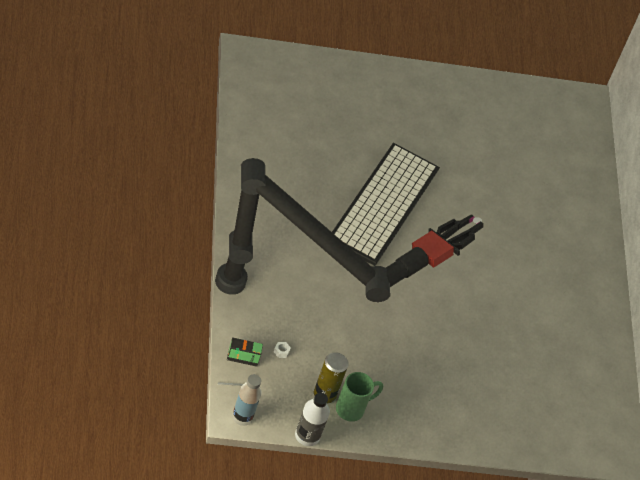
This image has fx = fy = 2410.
By my estimate, the bottle at pixel column 247, row 401 is 5.23 metres from the camera.
Measured point to point, point column 348, row 211 and the keyboard at pixel column 385, row 203 are 0.10 metres apart.
The camera is separated from the keyboard at pixel column 385, row 203 by 5.75 metres.
The mug at pixel column 356, row 396 sits 5.30 metres from the camera.
